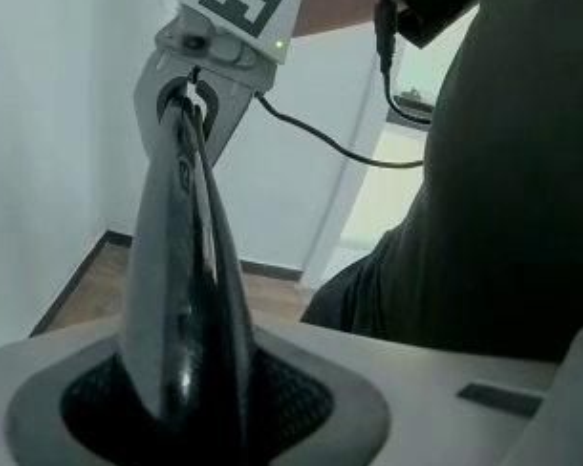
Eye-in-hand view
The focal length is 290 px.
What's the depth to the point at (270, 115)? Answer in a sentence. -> The point at (270, 115) appears at a camera distance of 1.09 meters.
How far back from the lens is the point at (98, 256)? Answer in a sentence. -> Seen from the camera, the point at (98, 256) lies at a depth of 1.24 meters.
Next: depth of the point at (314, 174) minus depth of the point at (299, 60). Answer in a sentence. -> The point at (314, 174) is farther from the camera than the point at (299, 60) by 0.29 meters.
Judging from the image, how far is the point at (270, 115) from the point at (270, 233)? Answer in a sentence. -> distance from the point at (270, 115) to the point at (270, 233) is roughly 0.58 meters
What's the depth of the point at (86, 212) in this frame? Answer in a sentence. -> As far as I can tell, the point at (86, 212) is 1.01 meters from the camera.
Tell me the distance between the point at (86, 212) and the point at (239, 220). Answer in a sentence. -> The distance from the point at (86, 212) to the point at (239, 220) is 0.70 meters.
